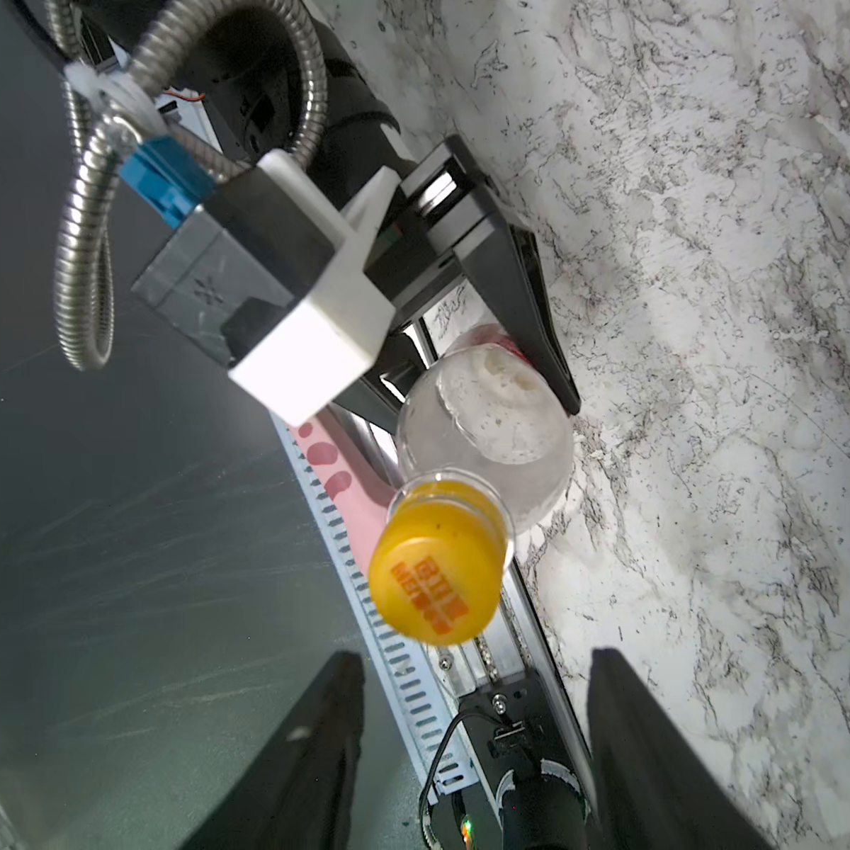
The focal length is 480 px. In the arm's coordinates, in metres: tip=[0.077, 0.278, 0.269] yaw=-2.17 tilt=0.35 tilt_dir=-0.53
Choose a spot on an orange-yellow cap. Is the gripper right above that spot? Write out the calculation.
Orange-yellow cap: at (436, 571)
Going straight down, the gripper lands at: (494, 445)
Gap right in the image ≈ -0.010 m
Gap up in the image ≈ 0.021 m, ignoring height (the point only appears below the landing spot because of the viewpoint)
Image right, in the arm's axes = (cos(yaw), sin(yaw)) = (cos(-2.17), sin(-2.17)) = (-0.564, -0.826)
Image up, in the arm's axes = (-sin(yaw), cos(yaw)) = (0.826, -0.564)
Move = gap right × image right + gap up × image up = -0.010 × (-0.564, -0.826) + 0.021 × (0.826, -0.564) = (0.023, -0.004) m
Target = tip + move = (0.077, 0.278) + (0.023, -0.004) = (0.100, 0.274) m
Distance to move = √(0.023² + (-0.004)²) = 0.023 m
Lined up (within 0.02 m)? 0.023 ≥ 0.02, so no
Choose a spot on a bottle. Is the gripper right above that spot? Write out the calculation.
Bottle: at (483, 429)
Going straight down, the gripper lands at: (494, 445)
Gap right in the image ≈ -0.003 m
Gap up in the image ≈ 0.039 m
Image right, in the arm's axes = (cos(yaw), sin(yaw)) = (cos(-2.17), sin(-2.17)) = (-0.564, -0.826)
Image up, in the arm's axes = (-sin(yaw), cos(yaw)) = (0.826, -0.564)
Move = gap right × image right + gap up × image up = -0.003 × (-0.564, -0.826) + 0.039 × (0.826, -0.564) = (0.034, -0.020) m
Target = tip + move = (0.077, 0.278) + (0.034, -0.020) = (0.111, 0.258) m
Distance to move = √(0.034² + (-0.020)²) = 0.039 m
Lined up (within 0.02 m)? 0.039 ≥ 0.02, so no
